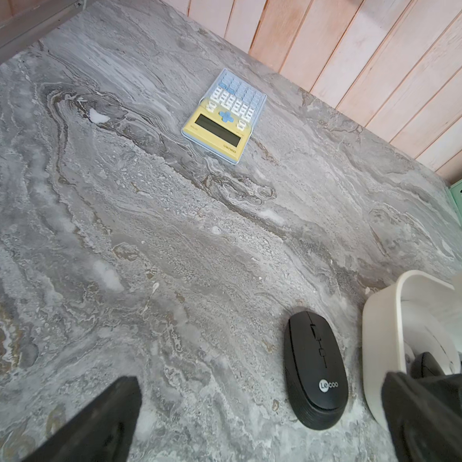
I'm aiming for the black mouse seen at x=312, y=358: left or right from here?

right

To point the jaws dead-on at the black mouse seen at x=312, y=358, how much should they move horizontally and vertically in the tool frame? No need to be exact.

right by 2 in, down by 5 in

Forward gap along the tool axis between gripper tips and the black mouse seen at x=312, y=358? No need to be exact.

4 in

